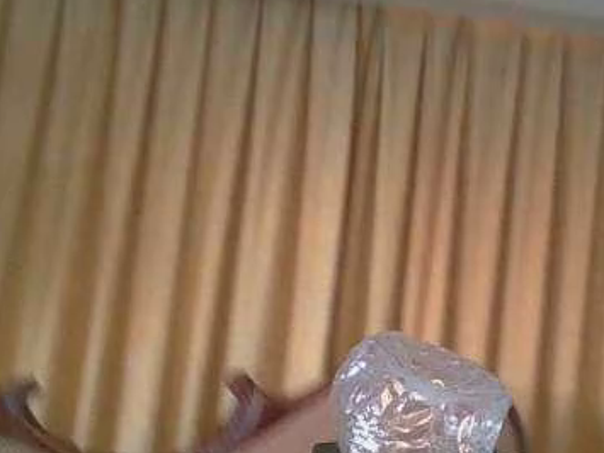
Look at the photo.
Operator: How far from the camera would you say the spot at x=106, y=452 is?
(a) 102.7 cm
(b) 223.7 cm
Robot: (b) 223.7 cm
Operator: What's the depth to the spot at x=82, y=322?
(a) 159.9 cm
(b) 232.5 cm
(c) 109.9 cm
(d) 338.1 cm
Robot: (b) 232.5 cm
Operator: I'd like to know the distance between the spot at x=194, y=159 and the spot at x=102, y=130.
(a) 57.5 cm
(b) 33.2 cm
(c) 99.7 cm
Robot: (b) 33.2 cm
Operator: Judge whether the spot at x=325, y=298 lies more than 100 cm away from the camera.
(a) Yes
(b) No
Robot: (a) Yes
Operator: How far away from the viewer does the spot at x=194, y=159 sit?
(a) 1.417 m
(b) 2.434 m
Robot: (b) 2.434 m
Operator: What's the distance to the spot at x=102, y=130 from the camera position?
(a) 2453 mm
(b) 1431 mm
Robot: (a) 2453 mm
